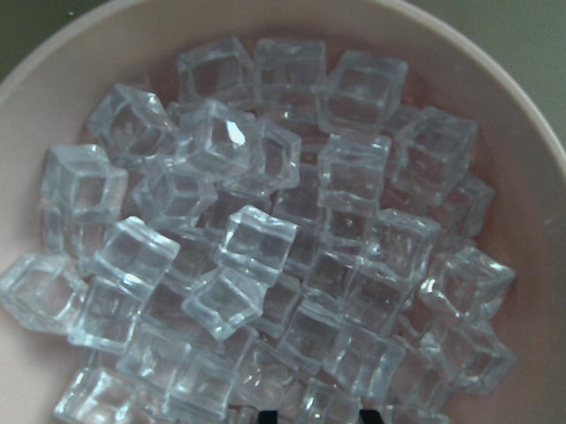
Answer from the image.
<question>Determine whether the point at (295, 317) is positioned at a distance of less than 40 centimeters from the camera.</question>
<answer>yes</answer>
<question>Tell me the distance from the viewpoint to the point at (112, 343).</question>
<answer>The point at (112, 343) appears at a camera distance of 15.2 centimeters.</answer>
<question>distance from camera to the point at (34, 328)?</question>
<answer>From the lens, the point at (34, 328) is about 14.8 centimeters away.</answer>
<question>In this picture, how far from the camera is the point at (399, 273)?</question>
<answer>From the lens, the point at (399, 273) is about 15.2 centimeters away.</answer>
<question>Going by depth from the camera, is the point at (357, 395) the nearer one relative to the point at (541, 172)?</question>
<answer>no</answer>
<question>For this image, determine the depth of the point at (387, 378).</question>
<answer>The distance between the camera and the point at (387, 378) comes out to 16.8 centimeters.</answer>
